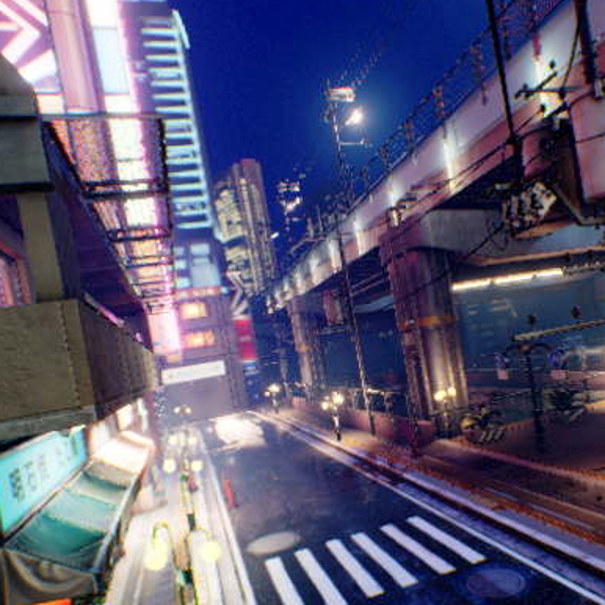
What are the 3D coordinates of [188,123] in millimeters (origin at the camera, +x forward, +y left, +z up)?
(82998, 16927, 26751)

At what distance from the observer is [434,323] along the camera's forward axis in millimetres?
20302

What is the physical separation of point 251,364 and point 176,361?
45.3 feet

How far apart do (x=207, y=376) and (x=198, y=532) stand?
37.2m

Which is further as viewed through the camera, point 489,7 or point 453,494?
point 453,494

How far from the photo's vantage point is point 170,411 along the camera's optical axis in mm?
49458

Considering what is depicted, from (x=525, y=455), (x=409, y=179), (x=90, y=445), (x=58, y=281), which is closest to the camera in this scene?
(x=58, y=281)

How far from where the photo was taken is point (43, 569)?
4.72 metres

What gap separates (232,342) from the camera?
5177 cm

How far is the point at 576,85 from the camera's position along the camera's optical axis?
42.2 ft

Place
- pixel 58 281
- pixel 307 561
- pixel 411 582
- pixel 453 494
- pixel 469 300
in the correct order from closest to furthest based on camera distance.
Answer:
pixel 58 281
pixel 411 582
pixel 307 561
pixel 453 494
pixel 469 300

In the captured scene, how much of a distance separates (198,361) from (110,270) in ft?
128

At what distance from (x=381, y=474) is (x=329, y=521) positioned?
4295mm

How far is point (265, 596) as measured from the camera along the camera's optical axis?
31.4 ft

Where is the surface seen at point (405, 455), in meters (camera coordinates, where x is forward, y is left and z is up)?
(18.35, -3.97, -5.90)

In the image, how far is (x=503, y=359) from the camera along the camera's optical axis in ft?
52.6

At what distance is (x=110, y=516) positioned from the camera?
6852 millimetres

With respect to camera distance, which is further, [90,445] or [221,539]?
[221,539]

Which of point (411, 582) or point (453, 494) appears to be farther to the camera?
point (453, 494)

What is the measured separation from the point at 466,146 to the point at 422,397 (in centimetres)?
1029

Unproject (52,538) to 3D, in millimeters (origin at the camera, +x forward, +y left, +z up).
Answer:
(5536, 2767, -2653)

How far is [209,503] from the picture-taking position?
57.0 feet

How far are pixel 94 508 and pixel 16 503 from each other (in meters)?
1.94
